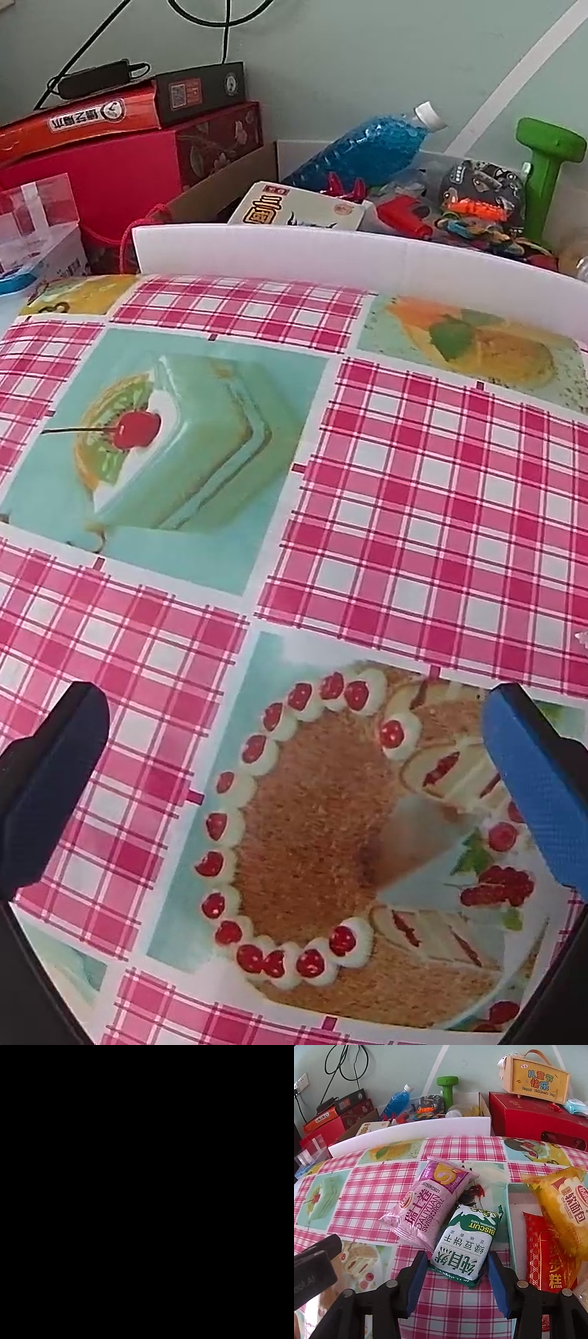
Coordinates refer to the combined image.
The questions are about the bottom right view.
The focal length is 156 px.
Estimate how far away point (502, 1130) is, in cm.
30.7
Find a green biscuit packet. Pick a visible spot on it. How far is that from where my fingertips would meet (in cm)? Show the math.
Where the fingertips would meet: pixel (456, 1256), depth ~ 12.9 cm
Green biscuit packet: pixel (467, 1247), depth ~ 11.8 cm
Forward = object depth - fingertip depth = 11.8 - 12.9 = -1.1 cm
Right of the fingertips ~ 0.8 cm
Down from the fingertips ~ -1.1 cm
Straight-line distance = sqrt(forward**2 + right**2 + down**2) = sqrt((-1.1)**2 + 0.8**2 + (-1.1)**2) = 1.7 cm
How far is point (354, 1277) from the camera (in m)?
0.129
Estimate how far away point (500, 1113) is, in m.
0.305
